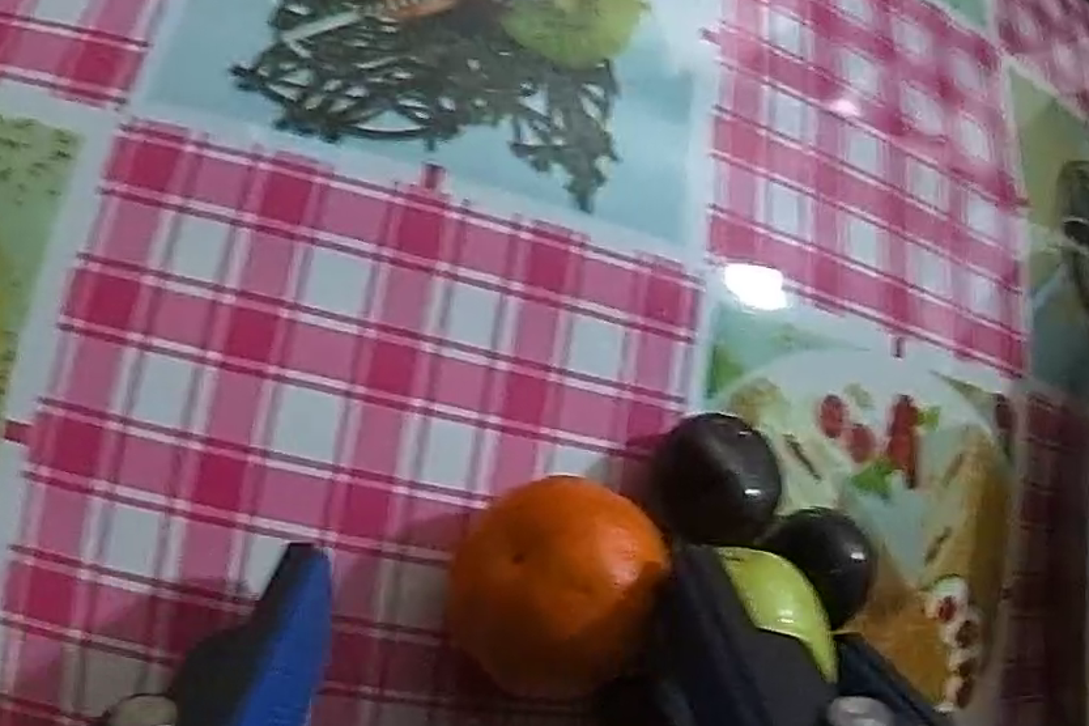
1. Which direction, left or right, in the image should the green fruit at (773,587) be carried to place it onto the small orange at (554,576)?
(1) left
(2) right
1
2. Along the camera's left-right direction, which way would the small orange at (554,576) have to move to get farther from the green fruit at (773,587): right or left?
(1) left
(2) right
1
